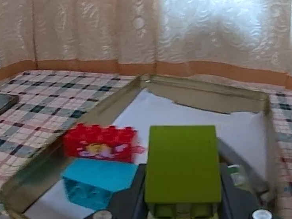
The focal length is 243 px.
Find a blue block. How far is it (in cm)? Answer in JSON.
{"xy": [98, 182], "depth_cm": 17.5}
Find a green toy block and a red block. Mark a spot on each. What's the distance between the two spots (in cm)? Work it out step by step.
Green toy block: at (181, 164), depth ≈ 10.1 cm
Red block: at (100, 142), depth ≈ 19.7 cm
Offset in the image plane ≈ 6.9 cm
Depth offset = 19.7 − 10.1 = 9.6 cm
Distance = √(offset in the image plane² + depth offset²) = √(6.9² + 9.6²) = 11.8 cm
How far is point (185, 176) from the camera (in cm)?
9.7
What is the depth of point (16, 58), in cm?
50.5
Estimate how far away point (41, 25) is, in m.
0.473
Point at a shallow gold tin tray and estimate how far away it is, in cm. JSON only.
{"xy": [50, 160], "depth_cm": 19.0}
